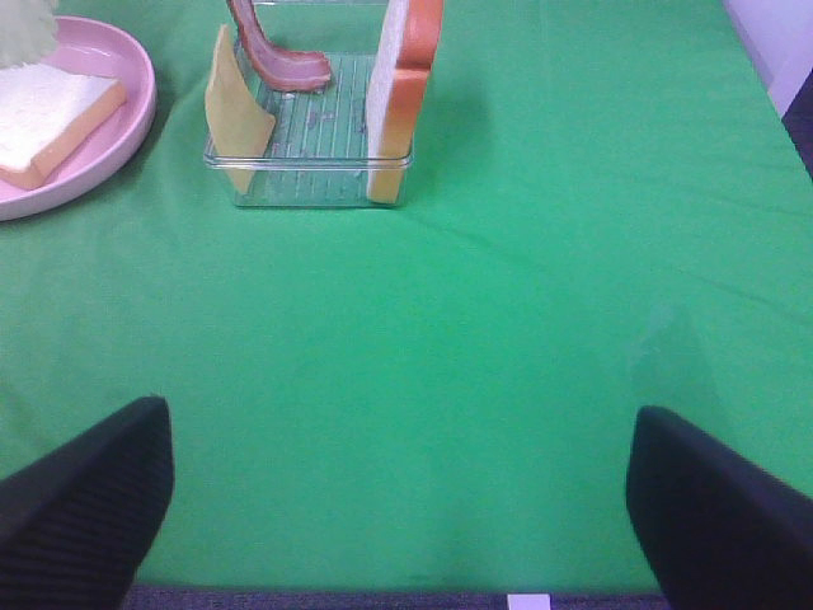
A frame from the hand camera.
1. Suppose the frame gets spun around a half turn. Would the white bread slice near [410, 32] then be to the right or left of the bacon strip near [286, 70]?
left
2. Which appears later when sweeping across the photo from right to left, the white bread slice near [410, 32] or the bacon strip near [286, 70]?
the bacon strip
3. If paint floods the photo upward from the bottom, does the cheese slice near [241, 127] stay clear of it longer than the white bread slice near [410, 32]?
no
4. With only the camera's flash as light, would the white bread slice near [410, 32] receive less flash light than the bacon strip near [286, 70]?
no
